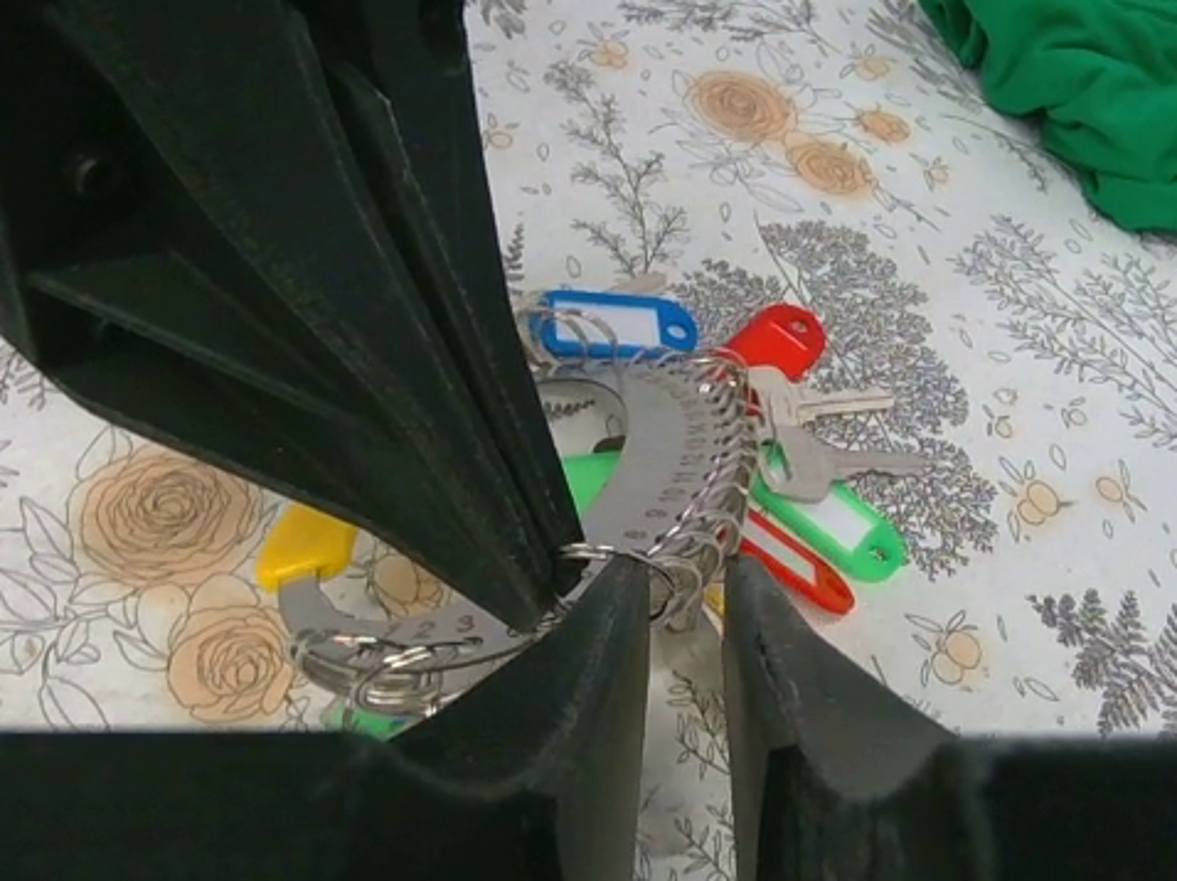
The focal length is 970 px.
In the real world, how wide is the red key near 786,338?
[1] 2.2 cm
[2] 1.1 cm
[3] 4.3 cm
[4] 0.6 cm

1

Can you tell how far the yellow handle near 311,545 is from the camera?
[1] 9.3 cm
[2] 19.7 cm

2

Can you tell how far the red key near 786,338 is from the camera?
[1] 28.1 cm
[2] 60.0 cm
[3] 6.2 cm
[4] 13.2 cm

1

